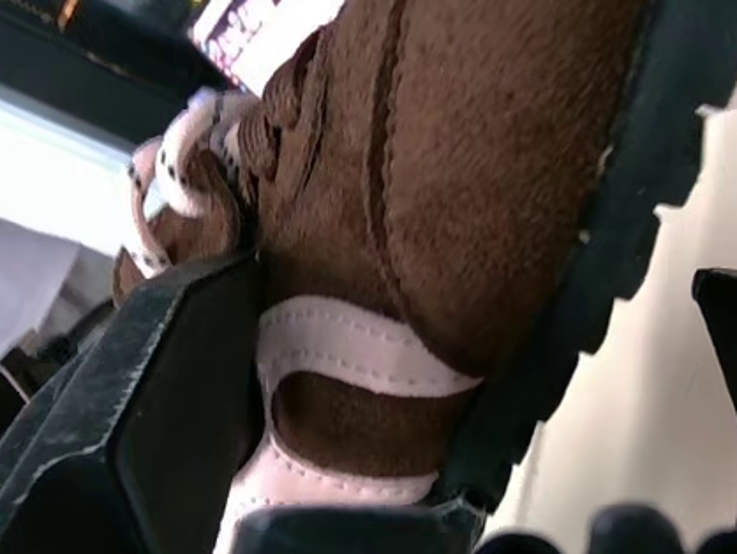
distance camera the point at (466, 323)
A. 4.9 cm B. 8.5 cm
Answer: B
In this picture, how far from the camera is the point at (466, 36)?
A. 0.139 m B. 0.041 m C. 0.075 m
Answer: C
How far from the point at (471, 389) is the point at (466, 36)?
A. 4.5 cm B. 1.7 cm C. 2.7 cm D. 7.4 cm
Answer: A
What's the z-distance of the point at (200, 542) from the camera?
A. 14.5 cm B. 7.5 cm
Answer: B
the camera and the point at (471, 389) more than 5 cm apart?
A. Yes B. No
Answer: A
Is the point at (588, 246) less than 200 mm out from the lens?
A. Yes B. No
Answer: A
